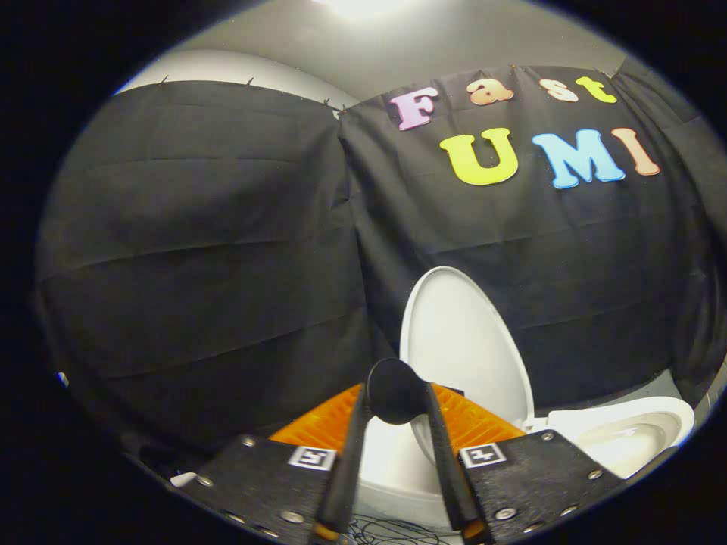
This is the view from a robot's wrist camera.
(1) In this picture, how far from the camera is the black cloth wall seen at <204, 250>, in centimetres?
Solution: 67.8 centimetres
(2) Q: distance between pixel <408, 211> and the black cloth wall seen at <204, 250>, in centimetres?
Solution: 80.3 centimetres
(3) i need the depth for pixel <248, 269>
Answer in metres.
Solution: 0.779 metres
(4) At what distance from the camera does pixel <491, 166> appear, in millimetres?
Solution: 830 millimetres
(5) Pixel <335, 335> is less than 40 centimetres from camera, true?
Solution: no
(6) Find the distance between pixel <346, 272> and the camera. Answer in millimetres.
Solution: 1061 millimetres
